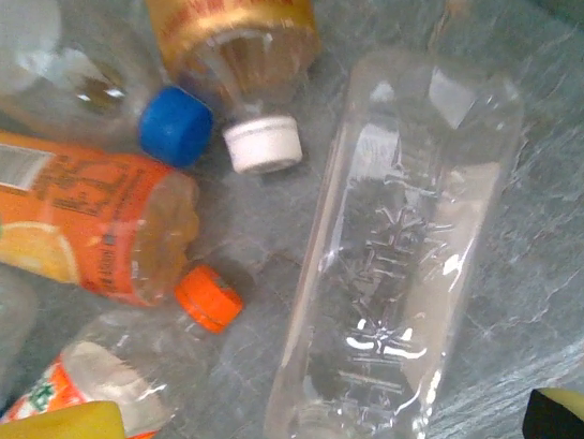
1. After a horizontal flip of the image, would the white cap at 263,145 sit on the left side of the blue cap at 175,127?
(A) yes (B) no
A
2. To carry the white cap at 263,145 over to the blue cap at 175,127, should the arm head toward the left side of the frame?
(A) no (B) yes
B
